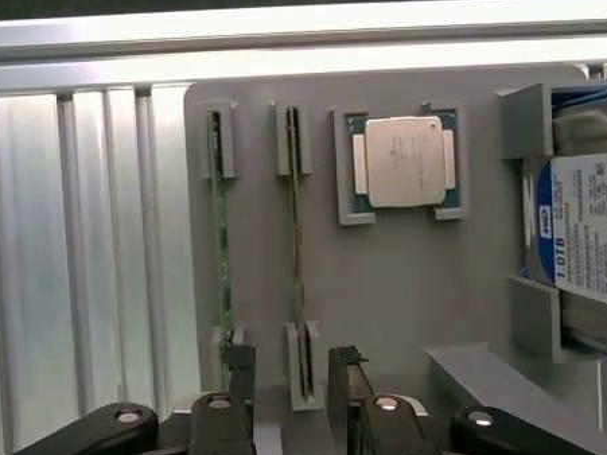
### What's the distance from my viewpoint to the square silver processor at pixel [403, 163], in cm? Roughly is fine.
The square silver processor at pixel [403, 163] sits about 26 cm away.

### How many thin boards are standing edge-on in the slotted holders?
There are two thin boards standing edge-on.

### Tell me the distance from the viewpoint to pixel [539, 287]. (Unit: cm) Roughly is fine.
Around 25 cm.

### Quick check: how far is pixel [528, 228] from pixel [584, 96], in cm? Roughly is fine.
~7 cm

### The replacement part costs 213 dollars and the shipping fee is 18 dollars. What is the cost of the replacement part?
The replacement part costs 213 dollars.

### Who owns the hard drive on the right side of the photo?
The photo can't show who owns the hard drive, so I can't tell.

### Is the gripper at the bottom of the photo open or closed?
The gripper is open, with a gap between its two fingers.

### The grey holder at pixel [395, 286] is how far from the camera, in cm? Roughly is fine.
It's about 28 cm away.

